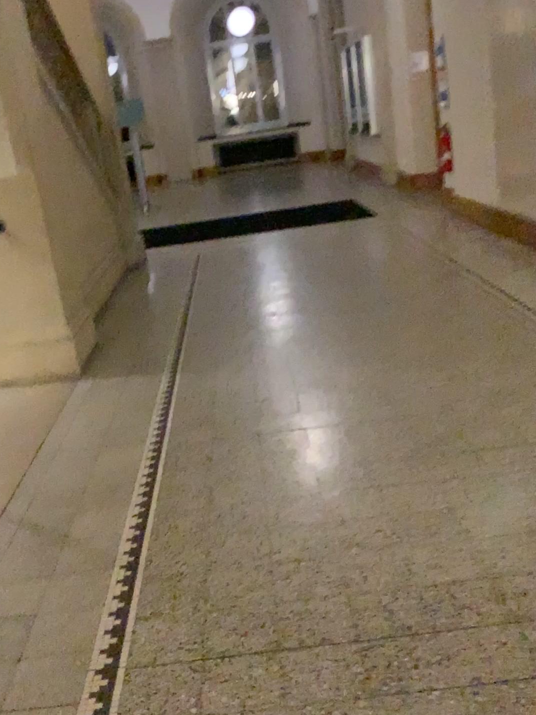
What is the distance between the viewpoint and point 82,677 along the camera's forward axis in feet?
6.76

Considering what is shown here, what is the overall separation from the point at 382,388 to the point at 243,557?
1437 millimetres

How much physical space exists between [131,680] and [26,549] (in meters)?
0.84

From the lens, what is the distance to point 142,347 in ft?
15.9

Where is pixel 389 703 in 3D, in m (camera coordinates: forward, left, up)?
(1.85, -0.27, -0.78)

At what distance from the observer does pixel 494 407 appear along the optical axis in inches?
133

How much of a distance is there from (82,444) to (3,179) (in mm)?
1683

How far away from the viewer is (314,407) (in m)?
3.62

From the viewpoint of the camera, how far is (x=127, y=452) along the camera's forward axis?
341 cm

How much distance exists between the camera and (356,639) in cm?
208

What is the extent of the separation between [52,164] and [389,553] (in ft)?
11.2

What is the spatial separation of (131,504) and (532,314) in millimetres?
2662

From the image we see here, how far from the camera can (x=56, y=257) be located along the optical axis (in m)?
4.46

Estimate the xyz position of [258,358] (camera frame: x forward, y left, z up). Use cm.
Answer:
(436, 5, -1)

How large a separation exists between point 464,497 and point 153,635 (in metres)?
1.12

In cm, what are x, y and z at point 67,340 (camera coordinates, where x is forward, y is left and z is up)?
(456, 116, 10)

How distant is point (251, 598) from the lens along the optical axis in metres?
2.30

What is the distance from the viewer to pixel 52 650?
85.3 inches
